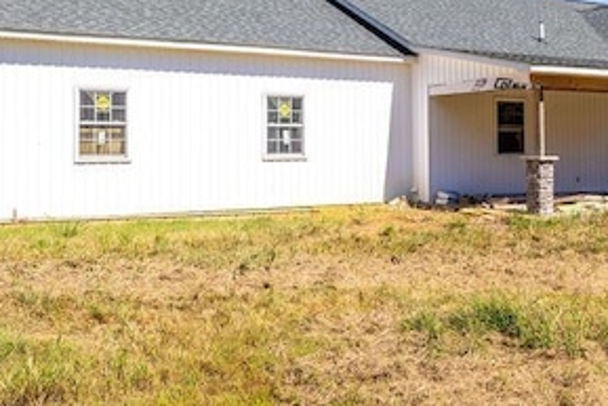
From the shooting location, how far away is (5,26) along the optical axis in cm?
1520

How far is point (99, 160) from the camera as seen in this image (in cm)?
1630

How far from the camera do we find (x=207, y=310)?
26.5 ft

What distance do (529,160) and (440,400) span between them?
1229cm

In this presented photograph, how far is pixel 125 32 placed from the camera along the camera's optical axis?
1621 centimetres

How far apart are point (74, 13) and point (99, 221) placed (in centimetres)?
415

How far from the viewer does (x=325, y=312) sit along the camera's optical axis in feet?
25.5

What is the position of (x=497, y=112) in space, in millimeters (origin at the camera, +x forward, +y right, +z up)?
(20107, 4694, 2185)

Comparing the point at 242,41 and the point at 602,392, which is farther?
the point at 242,41

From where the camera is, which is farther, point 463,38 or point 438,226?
point 463,38

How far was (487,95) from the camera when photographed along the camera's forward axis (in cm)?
1984

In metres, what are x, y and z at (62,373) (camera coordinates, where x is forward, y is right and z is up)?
(5.99, -1.60, -1.12)

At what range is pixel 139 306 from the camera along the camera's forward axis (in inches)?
328

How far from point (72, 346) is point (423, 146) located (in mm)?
13329

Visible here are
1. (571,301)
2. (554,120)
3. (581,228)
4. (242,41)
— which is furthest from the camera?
(554,120)

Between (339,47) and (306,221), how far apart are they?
4872 millimetres

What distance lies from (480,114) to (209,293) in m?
12.5

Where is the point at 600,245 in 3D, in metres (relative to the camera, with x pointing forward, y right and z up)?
(11.83, 4.20, -0.60)

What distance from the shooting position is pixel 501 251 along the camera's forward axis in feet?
38.5

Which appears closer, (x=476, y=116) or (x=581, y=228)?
(x=581, y=228)

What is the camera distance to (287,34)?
18.5m

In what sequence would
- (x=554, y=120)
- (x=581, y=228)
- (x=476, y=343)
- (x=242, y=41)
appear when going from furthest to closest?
1. (x=554, y=120)
2. (x=242, y=41)
3. (x=581, y=228)
4. (x=476, y=343)

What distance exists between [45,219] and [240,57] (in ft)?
16.2
